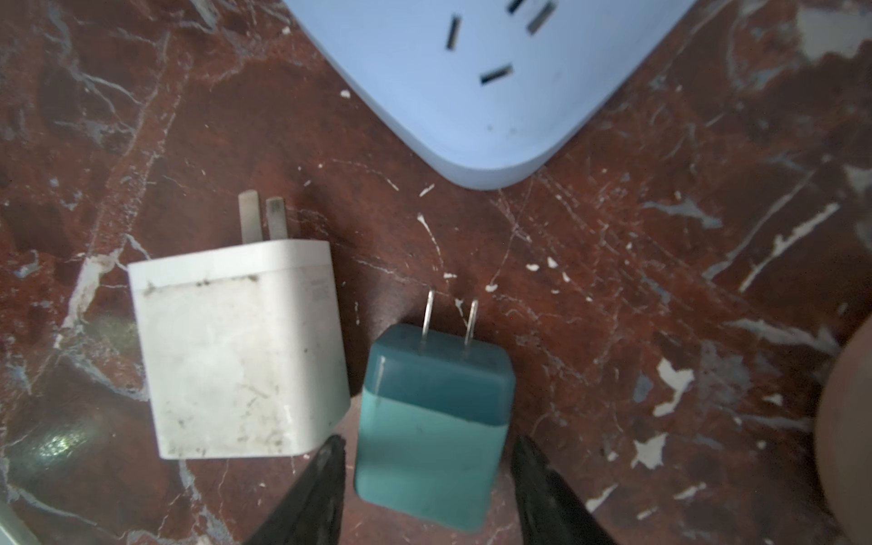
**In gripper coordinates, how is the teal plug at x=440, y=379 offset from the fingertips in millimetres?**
Right: 5 millimetres / up: 28 millimetres / back: 0 millimetres

